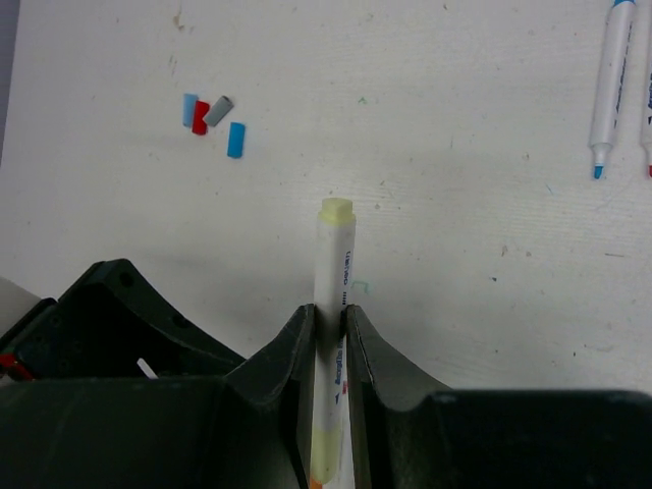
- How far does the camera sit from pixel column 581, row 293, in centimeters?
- Approximately 25.1 cm.
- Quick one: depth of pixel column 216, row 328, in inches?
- Roughly 14.5 in from the viewpoint.
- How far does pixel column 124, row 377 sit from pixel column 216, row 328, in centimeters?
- Looks like 18.1 cm.
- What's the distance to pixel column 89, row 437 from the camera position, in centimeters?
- Depth: 3.1 cm.
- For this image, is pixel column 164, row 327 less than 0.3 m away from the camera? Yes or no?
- yes
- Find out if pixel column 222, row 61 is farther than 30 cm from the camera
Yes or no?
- yes
